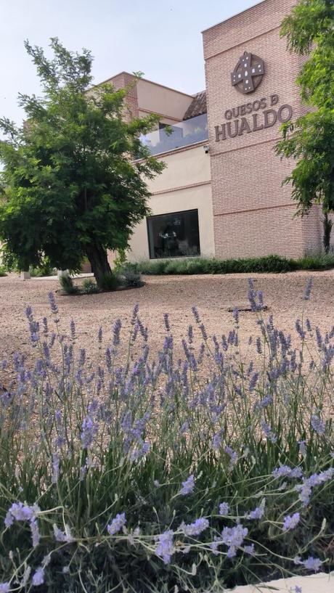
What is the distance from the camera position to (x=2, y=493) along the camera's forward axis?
67.2 inches

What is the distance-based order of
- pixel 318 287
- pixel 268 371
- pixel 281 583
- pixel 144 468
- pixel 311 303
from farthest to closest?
pixel 318 287, pixel 311 303, pixel 268 371, pixel 144 468, pixel 281 583

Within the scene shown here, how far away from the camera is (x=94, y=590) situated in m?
1.59

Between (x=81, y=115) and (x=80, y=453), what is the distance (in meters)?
11.0

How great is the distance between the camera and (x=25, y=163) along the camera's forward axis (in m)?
11.4

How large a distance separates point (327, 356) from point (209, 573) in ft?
3.69

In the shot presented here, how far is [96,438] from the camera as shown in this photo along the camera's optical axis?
2312 millimetres

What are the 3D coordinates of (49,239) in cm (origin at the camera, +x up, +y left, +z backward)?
(139, 287, -1194)

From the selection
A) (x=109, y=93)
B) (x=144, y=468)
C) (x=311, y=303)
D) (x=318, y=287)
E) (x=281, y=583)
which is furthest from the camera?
(x=109, y=93)

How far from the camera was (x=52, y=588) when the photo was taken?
1.58 metres

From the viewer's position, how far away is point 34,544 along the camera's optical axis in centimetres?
130

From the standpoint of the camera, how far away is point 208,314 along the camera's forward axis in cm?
839

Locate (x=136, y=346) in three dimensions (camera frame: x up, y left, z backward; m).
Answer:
(-0.62, 0.37, -6.09)

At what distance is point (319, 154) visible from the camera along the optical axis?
9055 millimetres

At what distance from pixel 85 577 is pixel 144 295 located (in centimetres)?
992

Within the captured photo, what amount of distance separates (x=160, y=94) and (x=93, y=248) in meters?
13.7

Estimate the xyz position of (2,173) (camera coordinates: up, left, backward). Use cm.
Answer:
(305, 406, -1212)

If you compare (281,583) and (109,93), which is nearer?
(281,583)

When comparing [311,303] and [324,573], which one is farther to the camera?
[311,303]

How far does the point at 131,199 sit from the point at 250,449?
1143 cm

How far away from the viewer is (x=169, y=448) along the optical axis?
2.28 metres

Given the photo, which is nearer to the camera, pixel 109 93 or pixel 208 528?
pixel 208 528

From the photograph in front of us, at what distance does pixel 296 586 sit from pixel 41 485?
1.02 metres
